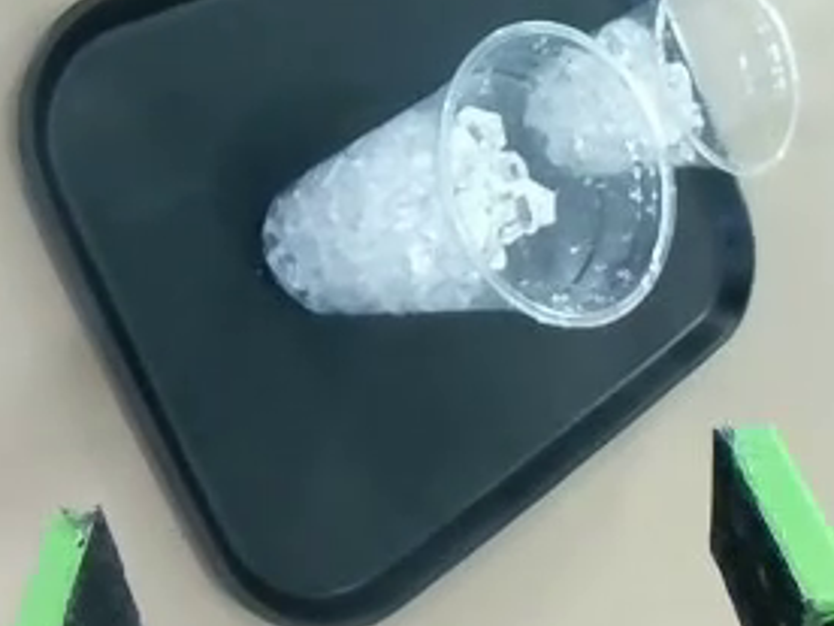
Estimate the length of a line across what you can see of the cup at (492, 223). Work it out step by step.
True size ≈ 12.2 cm
Opposite edges: (373, 313), (651, 105)
Apparent size = √((651 − 373)² + (313 − 105)²) = 347 px
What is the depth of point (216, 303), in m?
0.415
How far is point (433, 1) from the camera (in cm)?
49.3
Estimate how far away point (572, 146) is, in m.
0.358
